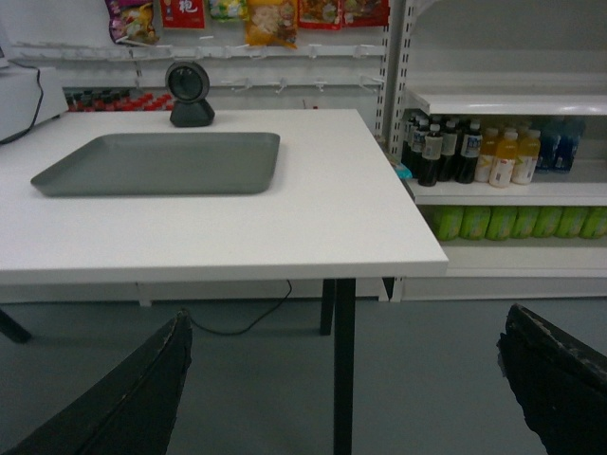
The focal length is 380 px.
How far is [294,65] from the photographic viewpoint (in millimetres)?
1388

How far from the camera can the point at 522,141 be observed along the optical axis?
1.311 meters

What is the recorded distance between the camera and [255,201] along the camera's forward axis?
530 millimetres

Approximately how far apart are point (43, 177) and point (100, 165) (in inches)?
3.67

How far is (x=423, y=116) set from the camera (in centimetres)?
138.4

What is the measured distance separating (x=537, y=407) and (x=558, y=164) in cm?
166.7

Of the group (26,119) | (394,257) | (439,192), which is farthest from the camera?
(439,192)

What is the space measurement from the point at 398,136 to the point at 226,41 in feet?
2.428

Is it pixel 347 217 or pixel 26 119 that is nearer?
pixel 347 217

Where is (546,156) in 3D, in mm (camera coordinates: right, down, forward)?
(898, -296, 1435)

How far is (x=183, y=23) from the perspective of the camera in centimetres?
127.8

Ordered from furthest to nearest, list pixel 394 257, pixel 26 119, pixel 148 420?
pixel 26 119 → pixel 394 257 → pixel 148 420

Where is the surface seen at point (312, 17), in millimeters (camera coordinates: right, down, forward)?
(8, -737, 1283)

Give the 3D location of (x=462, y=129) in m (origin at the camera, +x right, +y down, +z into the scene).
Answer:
(0.537, -0.372, 1.337)

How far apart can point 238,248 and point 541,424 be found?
370mm

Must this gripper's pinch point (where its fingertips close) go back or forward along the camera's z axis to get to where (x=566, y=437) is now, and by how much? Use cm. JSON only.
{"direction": "back", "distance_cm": 2.3}

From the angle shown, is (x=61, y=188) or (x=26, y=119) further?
(x=26, y=119)

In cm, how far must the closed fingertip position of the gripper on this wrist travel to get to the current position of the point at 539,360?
4.6

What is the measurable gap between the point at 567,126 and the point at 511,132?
303 mm

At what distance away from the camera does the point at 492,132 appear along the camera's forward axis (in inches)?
51.50

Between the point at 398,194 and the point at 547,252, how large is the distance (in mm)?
1198

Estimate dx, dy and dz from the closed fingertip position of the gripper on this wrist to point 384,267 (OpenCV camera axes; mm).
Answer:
(72, 13, 311)

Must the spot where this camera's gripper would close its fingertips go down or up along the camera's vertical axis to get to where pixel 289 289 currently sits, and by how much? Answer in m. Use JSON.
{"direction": "down", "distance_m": 0.181}

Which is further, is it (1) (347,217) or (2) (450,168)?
(2) (450,168)

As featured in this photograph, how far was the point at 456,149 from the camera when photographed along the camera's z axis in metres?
1.342

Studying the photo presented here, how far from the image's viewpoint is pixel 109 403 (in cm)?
6.8

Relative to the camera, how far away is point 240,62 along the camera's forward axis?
1376 mm
